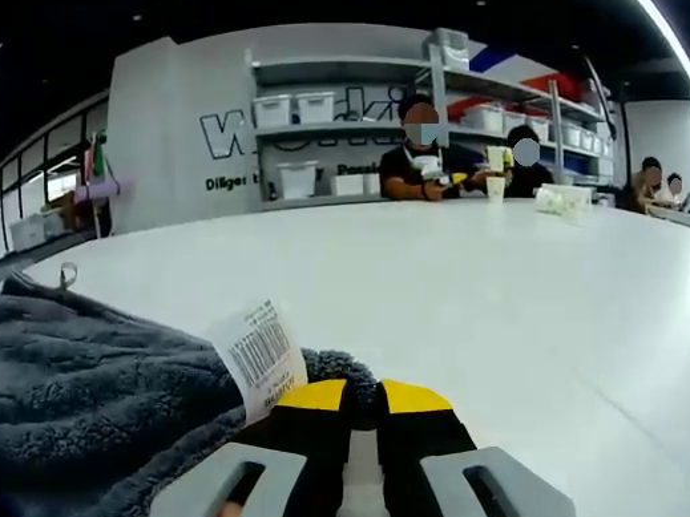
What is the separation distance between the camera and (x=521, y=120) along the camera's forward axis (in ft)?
7.100

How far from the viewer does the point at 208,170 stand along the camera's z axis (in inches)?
95.33

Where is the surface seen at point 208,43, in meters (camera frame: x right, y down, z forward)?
(-1.464, -2.222, 2.024)

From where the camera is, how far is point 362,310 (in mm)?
228

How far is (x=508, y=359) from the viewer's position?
0.475 feet

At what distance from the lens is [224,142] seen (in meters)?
2.377

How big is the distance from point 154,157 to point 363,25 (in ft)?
8.276

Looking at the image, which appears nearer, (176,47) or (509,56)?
(176,47)

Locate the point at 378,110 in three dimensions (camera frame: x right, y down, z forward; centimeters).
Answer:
(31.9, -147.1, 252.1)

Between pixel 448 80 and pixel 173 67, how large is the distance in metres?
2.750

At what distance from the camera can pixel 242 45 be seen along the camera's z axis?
6.951 feet

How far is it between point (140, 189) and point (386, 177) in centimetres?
241.6

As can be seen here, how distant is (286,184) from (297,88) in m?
1.051

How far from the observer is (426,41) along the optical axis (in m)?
2.064

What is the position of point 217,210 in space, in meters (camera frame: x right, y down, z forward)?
(-1.259, -0.465, 2.547)

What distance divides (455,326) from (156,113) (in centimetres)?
308.3

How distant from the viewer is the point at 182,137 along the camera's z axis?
7.432ft

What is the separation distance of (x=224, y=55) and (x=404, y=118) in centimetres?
215.4

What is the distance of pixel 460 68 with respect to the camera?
193.9cm
